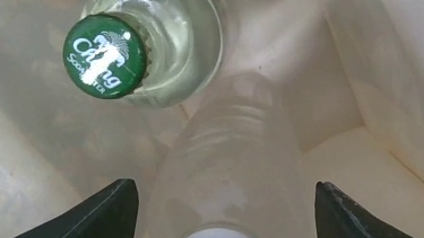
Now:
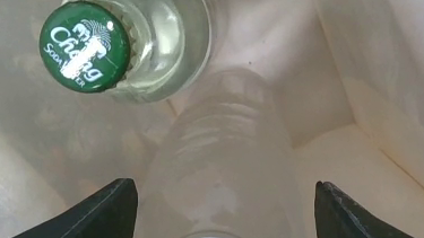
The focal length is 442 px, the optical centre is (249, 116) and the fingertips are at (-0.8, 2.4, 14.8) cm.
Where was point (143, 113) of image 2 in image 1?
[156, 116]
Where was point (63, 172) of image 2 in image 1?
[79, 168]
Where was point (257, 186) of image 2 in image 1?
[266, 186]
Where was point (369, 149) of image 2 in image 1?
[377, 150]
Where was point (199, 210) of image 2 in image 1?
[208, 204]
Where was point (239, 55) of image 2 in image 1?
[249, 60]
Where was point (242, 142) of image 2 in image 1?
[250, 142]
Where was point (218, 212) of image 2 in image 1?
[226, 206]
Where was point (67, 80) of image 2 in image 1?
[87, 87]
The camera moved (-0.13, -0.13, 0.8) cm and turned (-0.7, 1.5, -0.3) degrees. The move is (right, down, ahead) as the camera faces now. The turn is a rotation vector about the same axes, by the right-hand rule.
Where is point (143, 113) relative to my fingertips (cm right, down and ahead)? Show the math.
In image 1: (156, 116)
Lens distortion: small
With the camera's turn undone = (156, 116) rotated by (0.7, -1.5, 0.3) degrees = (144, 110)
Disparity in y = 110 − 113 = -3 px, too small to triangulate
Estimated depth ≈ 26.8 cm
Right of the camera = (x − centre x) × depth ÷ focal length = (143 − 249) × 26.8 ÷ 442 = -6.4 cm
Down from the camera = (y − centre y) × depth ÷ focal length = (113 − 116) × 26.8 ÷ 442 = -0.2 cm
From the fingertips = (right, down, depth) − fingertips = (-6.4, -0.2, 26.8) − (-0.8, 2.4, 14.8) = (-5.6, -2.6, 12.0) cm
Would the fingertips close on that exact spot? no
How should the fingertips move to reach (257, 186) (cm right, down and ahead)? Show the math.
In image 1: (266, 186)
Lens distortion: small
With the camera's turn undone = (266, 186) rotated by (0.7, -1.5, 0.3) degrees = (254, 180)
Disparity in y = 180 − 186 = -6 px, too small to triangulate
Estimated depth ≈ 15.5 cm
Right of the camera = (x − centre x) × depth ÷ focal length = (257 − 249) × 15.5 ÷ 442 = 0.3 cm
Down from the camera = (y − centre y) × depth ÷ focal length = (186 − 116) × 15.5 ÷ 442 = 2.5 cm
From the fingertips = (right, down, depth) − fingertips = (0.3, 2.5, 15.5) − (-0.8, 2.4, 14.8) = (1.1, 0.1, 0.7) cm
Would the fingertips close on that exact spot? yes
